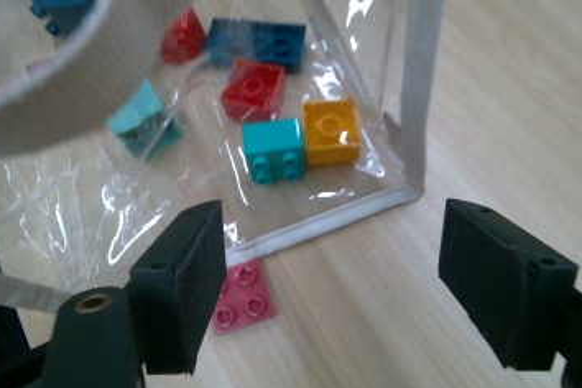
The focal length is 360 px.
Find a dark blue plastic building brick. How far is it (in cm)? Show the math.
Pixel: (270, 43)
Opposite edges: (206, 41), (303, 48)
Apparent size = √((303 - 206)² + (48 - 41)²) = 97 px
Physical size ≈ 6.6 cm
Distance = focal length × physical size / apparent size = 360 × 6.6 / 97 = 24.5 cm
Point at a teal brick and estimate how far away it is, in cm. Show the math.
Pixel: (272, 138)
Opposite edges: (246, 155), (303, 148)
Apparent size = √((303 - 246)² + (155 - 148)²) = 57 px
Physical size ≈ 3.0 cm
Distance = focal length × physical size / apparent size = 360 × 3.0 / 57 = 18.9 cm
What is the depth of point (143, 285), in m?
0.066
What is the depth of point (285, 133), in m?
0.191
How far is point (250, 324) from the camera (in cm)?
18.1
